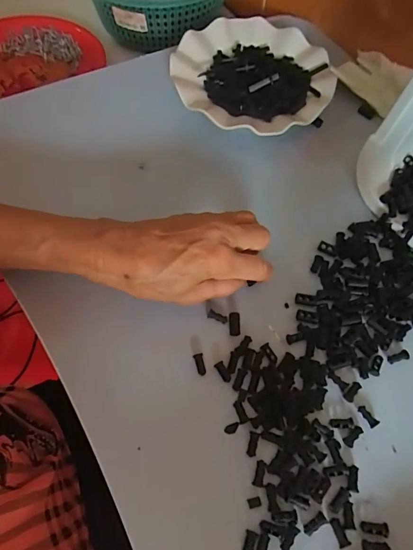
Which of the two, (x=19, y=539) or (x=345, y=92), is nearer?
(x=19, y=539)

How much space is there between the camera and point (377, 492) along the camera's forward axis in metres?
0.261

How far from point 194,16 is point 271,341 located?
480 mm

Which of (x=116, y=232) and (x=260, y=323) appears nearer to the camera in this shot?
(x=116, y=232)

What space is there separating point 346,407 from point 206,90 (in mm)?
356

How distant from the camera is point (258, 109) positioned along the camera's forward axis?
1.318ft

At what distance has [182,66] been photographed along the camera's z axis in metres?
0.416

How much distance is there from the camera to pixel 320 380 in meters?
0.293

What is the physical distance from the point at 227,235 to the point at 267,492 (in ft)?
0.590

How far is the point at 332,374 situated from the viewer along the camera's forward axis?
295mm

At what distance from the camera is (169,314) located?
0.309 metres

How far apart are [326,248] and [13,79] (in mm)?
522

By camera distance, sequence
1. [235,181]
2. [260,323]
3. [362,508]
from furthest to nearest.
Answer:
1. [235,181]
2. [260,323]
3. [362,508]

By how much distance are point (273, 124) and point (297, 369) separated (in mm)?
253

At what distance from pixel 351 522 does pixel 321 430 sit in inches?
2.27

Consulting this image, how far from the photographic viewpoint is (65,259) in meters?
0.272

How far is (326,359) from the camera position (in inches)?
11.80

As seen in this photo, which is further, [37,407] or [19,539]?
[37,407]

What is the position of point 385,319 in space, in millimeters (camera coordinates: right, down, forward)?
(148, 37, 312)

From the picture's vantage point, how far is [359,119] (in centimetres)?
42.8

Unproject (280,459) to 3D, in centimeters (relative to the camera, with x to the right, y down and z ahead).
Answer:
(5.2, 13.0, 26.6)

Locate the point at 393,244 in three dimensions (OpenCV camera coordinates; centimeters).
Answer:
(17.4, -2.8, 35.1)

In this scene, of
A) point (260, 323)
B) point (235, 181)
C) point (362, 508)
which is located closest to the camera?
point (362, 508)
